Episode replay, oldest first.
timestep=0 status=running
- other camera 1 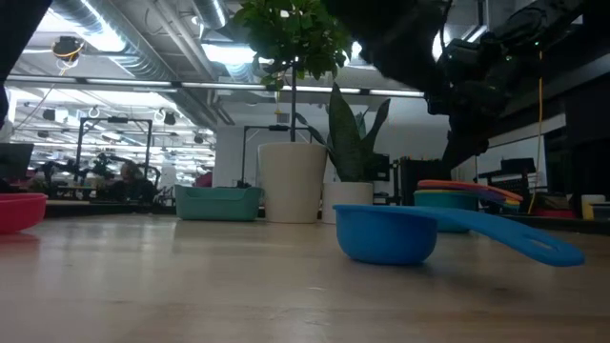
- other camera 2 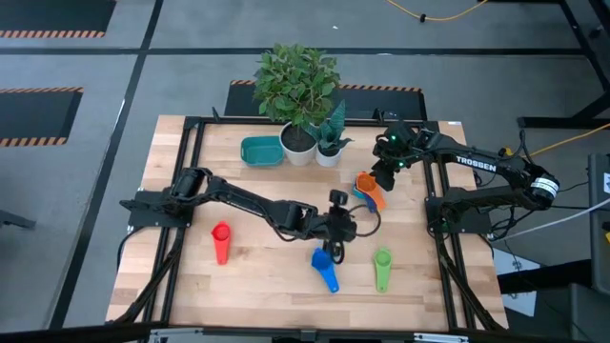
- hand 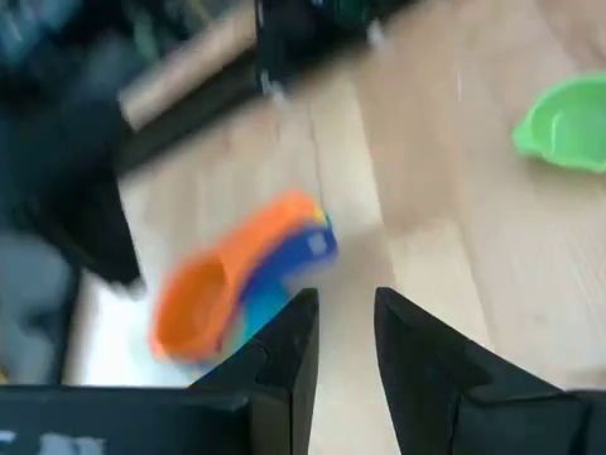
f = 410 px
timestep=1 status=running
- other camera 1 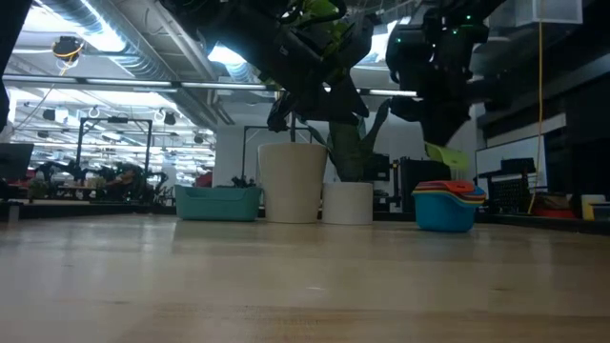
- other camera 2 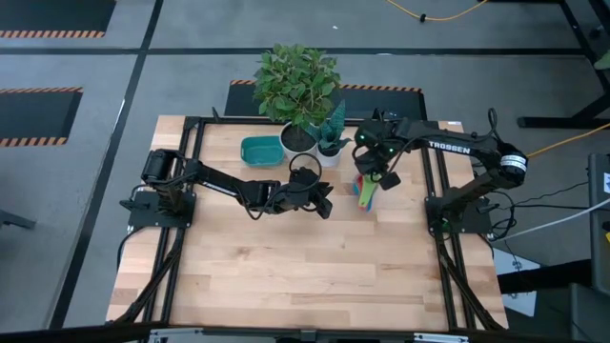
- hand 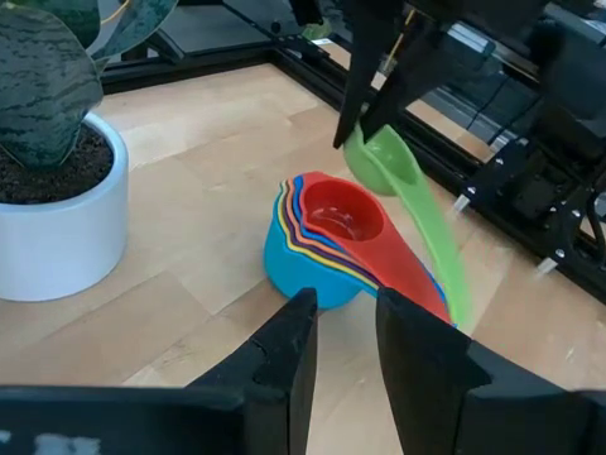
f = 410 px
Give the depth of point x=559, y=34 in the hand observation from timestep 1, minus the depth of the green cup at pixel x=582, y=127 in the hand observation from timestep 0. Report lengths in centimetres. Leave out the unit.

-3.2

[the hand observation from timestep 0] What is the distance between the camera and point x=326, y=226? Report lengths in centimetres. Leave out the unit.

25.8

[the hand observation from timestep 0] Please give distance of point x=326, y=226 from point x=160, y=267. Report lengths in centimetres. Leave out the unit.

24.0

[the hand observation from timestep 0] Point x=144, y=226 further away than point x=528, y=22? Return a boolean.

true

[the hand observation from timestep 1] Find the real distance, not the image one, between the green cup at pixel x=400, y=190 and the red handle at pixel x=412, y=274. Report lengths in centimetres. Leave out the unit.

6.3

